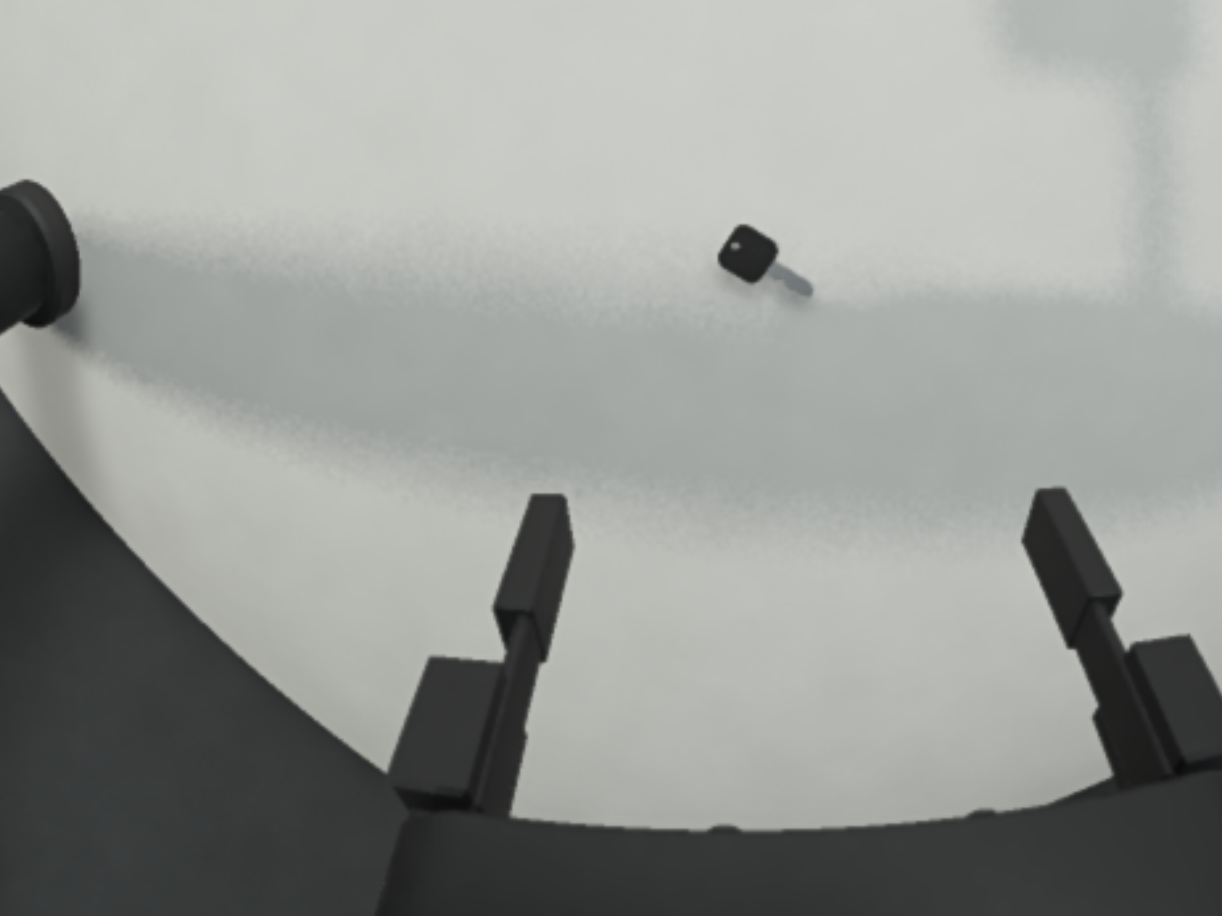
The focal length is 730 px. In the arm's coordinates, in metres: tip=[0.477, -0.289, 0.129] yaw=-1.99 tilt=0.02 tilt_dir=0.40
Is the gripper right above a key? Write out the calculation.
Key: at (758, 260)
Going straight down, the gripper lands at: (777, 269)
Error right in the picture ≈ -0.008 m
Error up in the picture ≈ 0.004 m
Picture right, in the arm's axes = (cos(yaw), sin(yaw)) = (cos(-1.99), sin(-1.99)) = (-0.407, -0.913)
Picture up, in the arm's axes = (-sin(yaw), cos(yaw)) = (0.913, -0.407)
Move = error right * picture right + error up * picture up = -0.008 * (-0.407, -0.913) + 0.004 * (0.913, -0.407) = (0.007, 0.006) m
Target = tip + move = (0.477, -0.289) + (0.007, 0.006) = (0.484, -0.283) m
Length of the move = sqrt(0.007^2 + 0.006^2) = 0.009 m
Lined up (within 0.02 m)? 0.009 < 0.02, so yes
